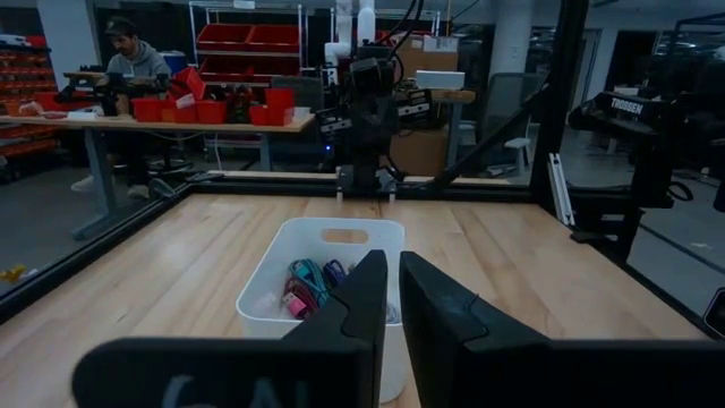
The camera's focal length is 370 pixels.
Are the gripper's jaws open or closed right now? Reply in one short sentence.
The jaws are nearly closed, with only a narrow gap between them.

Let me know the depth of pixel <178, 17>.
4.13 metres

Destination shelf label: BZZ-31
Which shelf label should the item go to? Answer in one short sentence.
It should go to the shelf labelled BZZ-31.

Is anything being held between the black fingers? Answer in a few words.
Nothing visible

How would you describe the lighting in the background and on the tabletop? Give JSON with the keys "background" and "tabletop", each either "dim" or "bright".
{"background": "dim", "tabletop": "bright"}

